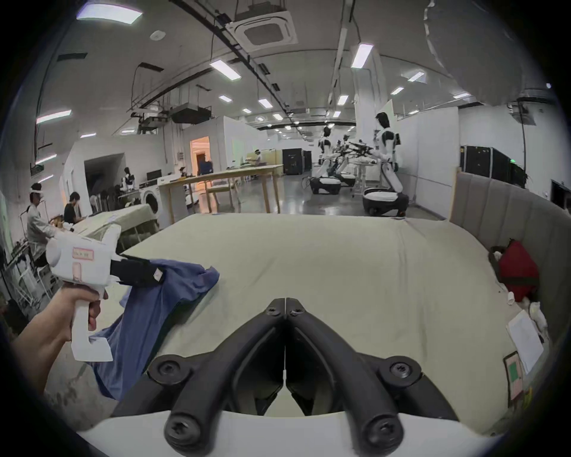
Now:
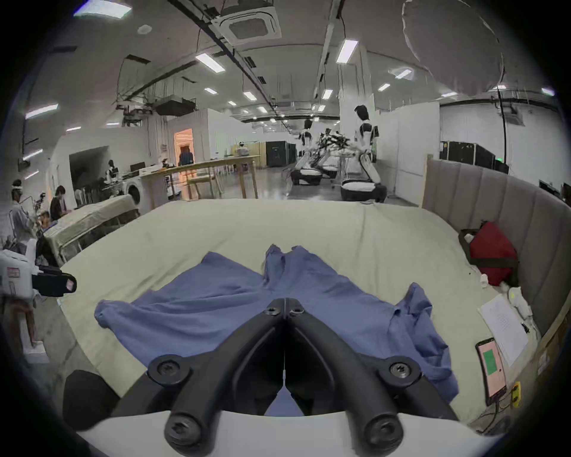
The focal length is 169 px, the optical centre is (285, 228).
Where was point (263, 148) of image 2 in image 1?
[280, 156]
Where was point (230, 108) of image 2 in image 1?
[244, 116]
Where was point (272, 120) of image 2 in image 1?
[287, 127]
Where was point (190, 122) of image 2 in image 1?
[206, 130]
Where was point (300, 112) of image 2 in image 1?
[315, 118]
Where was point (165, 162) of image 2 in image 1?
[183, 170]
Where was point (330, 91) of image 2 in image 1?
[345, 97]
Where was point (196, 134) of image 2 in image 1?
[212, 142]
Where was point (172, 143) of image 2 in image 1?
[189, 151]
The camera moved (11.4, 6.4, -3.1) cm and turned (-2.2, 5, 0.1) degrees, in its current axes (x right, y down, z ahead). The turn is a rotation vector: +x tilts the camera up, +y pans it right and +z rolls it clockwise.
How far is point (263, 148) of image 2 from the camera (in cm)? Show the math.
In image 1: (280, 156)
Lens distortion: too large to triangulate
Estimated depth ≈ 733.7 cm
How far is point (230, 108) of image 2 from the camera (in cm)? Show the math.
In image 1: (244, 116)
Lens distortion: too large to triangulate
Estimated depth ≈ 671.6 cm
